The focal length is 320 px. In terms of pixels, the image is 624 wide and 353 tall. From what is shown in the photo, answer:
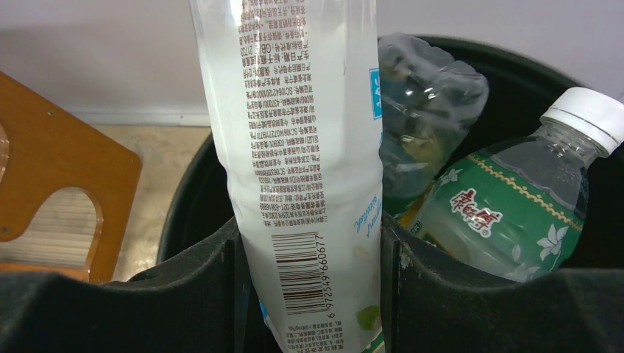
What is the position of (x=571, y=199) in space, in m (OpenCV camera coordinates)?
(0.128, 0.009, 0.158)

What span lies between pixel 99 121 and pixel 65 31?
201 mm

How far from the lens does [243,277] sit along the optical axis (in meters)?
0.113

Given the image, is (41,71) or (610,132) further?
(41,71)

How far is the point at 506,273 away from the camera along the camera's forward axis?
15.5 cm

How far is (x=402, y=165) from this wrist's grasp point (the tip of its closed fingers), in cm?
5.6

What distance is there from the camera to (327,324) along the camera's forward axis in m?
0.119

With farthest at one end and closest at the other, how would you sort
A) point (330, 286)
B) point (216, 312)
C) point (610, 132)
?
point (610, 132), point (330, 286), point (216, 312)

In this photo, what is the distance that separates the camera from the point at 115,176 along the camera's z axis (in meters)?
0.432

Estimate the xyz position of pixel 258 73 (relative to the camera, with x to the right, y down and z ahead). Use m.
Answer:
(-0.017, -0.031, 0.092)

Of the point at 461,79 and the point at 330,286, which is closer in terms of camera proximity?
the point at 330,286

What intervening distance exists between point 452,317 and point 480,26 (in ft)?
1.059

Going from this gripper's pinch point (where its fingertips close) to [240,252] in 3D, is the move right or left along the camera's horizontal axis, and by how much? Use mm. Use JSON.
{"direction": "left", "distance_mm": 25}

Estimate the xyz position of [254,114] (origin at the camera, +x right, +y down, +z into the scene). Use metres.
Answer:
(-0.019, -0.020, 0.095)

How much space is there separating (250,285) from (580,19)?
0.360m

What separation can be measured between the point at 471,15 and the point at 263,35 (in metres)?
0.276

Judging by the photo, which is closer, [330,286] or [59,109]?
[330,286]

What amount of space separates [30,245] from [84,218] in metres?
0.087

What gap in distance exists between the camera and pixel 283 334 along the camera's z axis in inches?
4.73

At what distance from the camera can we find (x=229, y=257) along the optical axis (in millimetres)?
97

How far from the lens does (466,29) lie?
1.000ft

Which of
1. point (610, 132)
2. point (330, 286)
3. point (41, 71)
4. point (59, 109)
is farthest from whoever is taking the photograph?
point (41, 71)

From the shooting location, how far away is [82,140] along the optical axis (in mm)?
378

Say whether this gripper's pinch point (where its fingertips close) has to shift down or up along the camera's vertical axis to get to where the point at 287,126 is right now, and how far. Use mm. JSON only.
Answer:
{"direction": "up", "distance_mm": 32}

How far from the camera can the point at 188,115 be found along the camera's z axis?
0.503 metres

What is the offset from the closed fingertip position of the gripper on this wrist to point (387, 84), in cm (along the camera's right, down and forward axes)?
(3.7, -6.4, 1.1)

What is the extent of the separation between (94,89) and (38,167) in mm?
185
